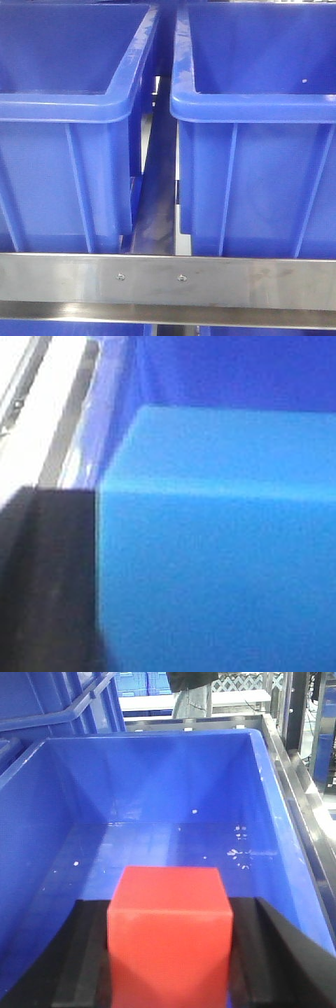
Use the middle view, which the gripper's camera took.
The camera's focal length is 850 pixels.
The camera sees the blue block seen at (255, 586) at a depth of 10.1 centimeters.
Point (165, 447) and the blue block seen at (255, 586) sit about 2.1 centimeters from each other.
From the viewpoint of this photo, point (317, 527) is 9.7 centimeters away.
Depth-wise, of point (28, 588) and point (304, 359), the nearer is point (28, 588).
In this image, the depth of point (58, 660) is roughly 9.1 centimeters.
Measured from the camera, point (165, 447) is 10.9 centimeters away.
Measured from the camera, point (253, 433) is 11.4 centimeters away.
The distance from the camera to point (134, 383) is 55.2 centimeters.
